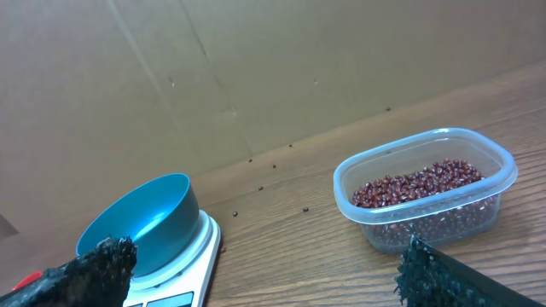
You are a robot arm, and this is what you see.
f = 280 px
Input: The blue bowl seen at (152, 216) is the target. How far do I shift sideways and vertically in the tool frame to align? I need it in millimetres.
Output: It's 200 mm to the left and 217 mm down.
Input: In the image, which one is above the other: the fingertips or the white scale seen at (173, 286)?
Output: In the image, the fingertips are above the white scale seen at (173, 286).
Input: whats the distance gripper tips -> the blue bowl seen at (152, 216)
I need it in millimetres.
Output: Distance is 421 mm.
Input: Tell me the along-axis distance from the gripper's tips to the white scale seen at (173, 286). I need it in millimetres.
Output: Approx. 169 mm.
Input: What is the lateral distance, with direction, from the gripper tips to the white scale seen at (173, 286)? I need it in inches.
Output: 4.8 in to the left, more or less.
